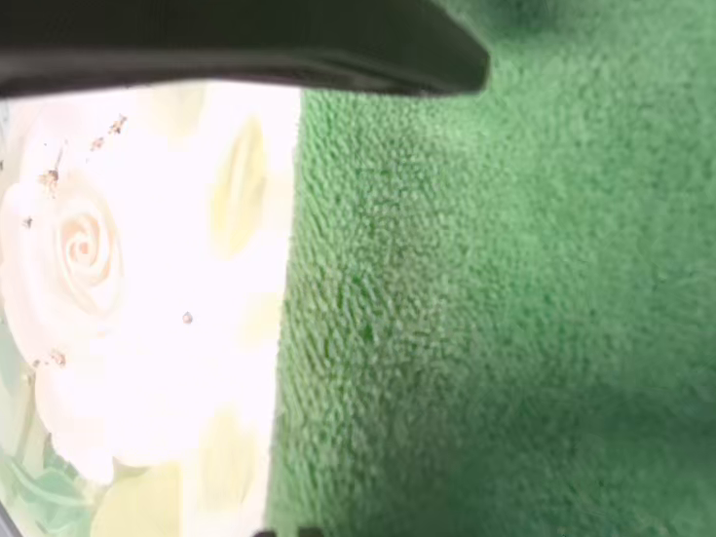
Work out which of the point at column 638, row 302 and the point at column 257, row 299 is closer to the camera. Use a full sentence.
Weighing the point at column 638, row 302 against the point at column 257, row 299 for camera distance, the nearer is the point at column 638, row 302.

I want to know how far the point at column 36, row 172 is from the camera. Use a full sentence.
The camera sees the point at column 36, row 172 at a depth of 215 mm.

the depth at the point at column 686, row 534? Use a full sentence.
The estimated depth of the point at column 686, row 534 from the camera is 106 mm.

